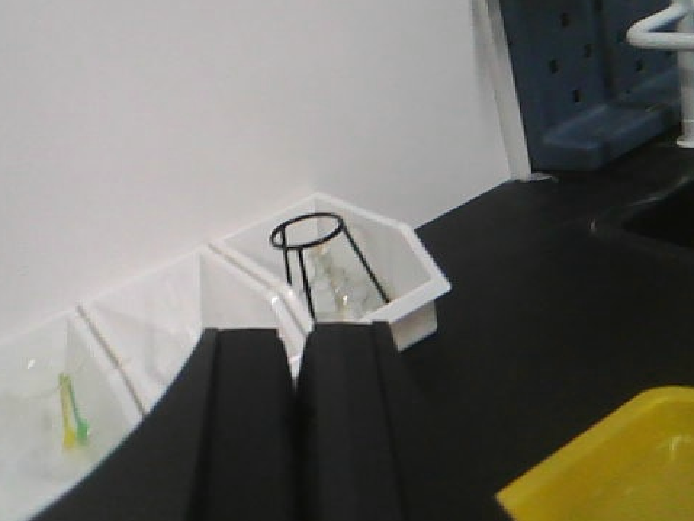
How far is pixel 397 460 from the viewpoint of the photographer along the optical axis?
8.6cm

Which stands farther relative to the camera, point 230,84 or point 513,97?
point 513,97

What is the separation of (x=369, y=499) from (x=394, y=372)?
0.03 metres

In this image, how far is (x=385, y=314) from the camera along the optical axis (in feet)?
2.31

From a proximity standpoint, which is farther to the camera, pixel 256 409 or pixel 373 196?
pixel 373 196

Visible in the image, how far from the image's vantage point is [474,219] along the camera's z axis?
97.0 centimetres

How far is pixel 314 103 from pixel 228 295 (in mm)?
259

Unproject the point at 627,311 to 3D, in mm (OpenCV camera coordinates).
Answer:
(268, 47, 722)

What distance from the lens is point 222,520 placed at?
79mm

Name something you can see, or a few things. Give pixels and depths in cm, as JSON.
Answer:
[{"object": "tray", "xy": [671, 463], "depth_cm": 55.2}]

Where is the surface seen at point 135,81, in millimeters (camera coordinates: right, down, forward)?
(-223, -189, 733)

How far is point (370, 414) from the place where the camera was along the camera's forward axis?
9.4cm

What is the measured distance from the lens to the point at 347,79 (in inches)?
34.36

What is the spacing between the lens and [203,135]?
79.1 centimetres

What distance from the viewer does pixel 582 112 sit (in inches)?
41.81

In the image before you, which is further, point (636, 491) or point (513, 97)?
point (513, 97)

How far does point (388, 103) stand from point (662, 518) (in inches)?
22.38

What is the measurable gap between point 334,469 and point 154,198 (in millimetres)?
733
